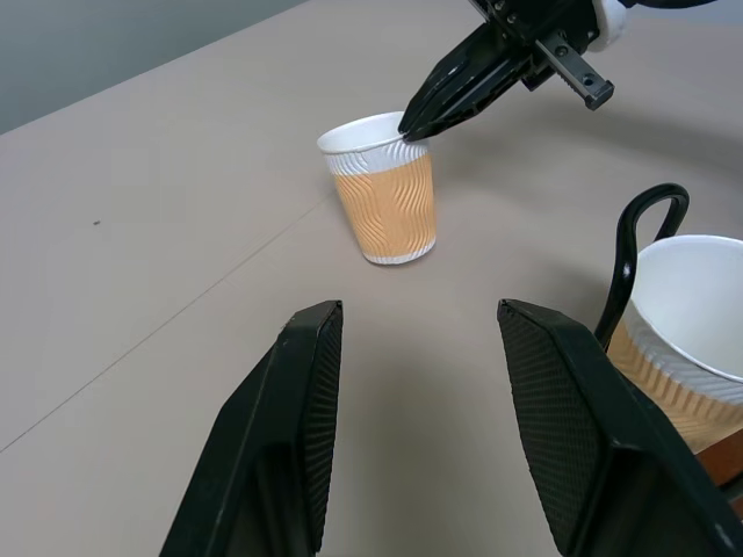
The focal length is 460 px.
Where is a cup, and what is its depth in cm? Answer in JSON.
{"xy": [388, 197], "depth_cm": 28.9}
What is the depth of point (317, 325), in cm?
8.0
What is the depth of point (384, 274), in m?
0.329
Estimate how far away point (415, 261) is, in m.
0.333
